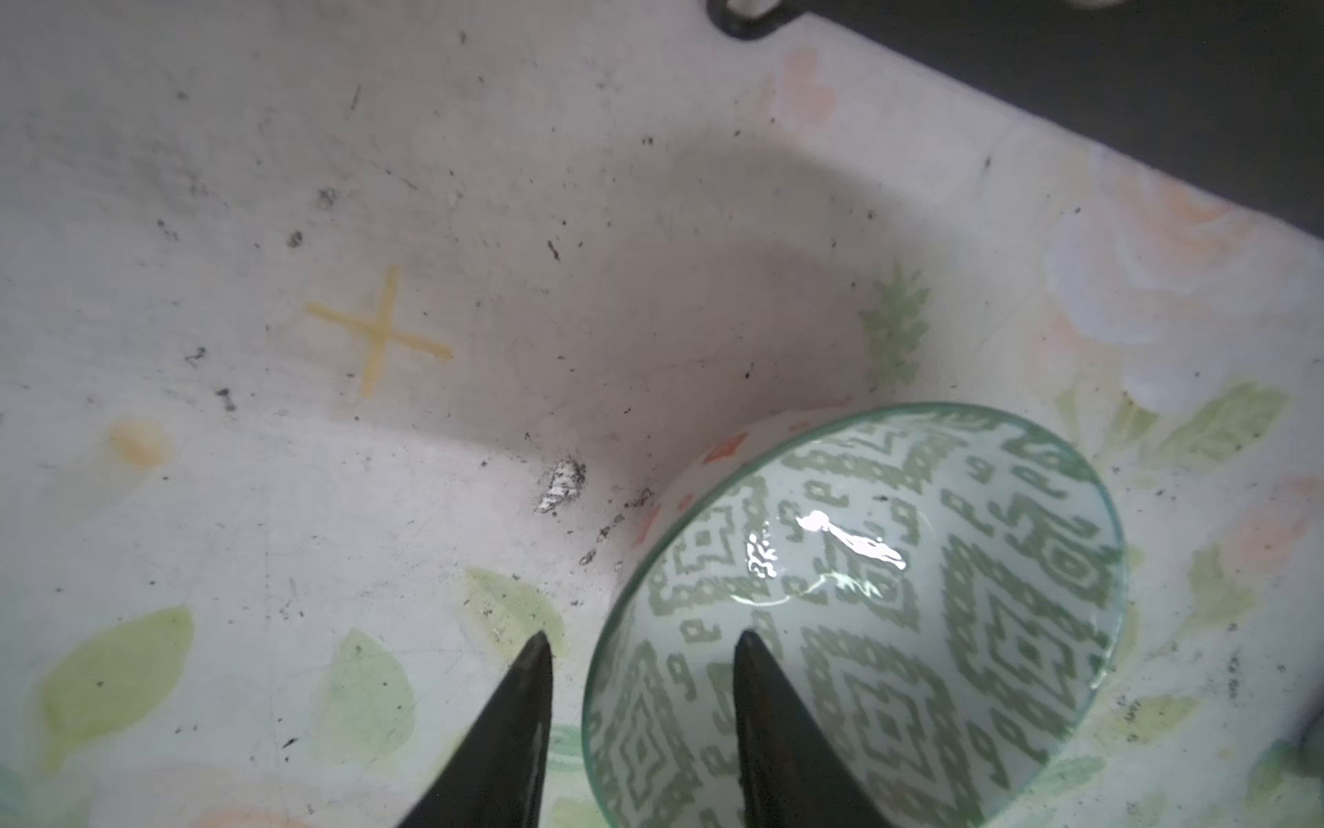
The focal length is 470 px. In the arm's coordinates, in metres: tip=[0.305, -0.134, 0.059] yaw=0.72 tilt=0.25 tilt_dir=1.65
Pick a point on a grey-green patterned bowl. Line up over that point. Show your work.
Grey-green patterned bowl: pixel (895, 609)
Where the gripper would land: (616, 533)
Error right in the image ≈ 0.081 m
Error up in the image ≈ -0.019 m
Image right, in the arm's axes = (cos(yaw), sin(yaw)) = (cos(0.72), sin(0.72)) = (0.752, 0.659)
Image up, in the arm's axes = (-sin(yaw), cos(yaw)) = (-0.659, 0.752)
Move = error right × image right + error up × image up = 0.081 × (0.752, 0.659) + (-0.019) × (-0.659, 0.752) = (0.073, 0.039) m
Target = tip + move = (0.305, -0.134) + (0.073, 0.039) = (0.378, -0.095) m
Length of the move = √(0.073² + 0.039²) = 0.083 m
Lined up before moving (within 0.02 m)? 0.083 ≥ 0.02, so no
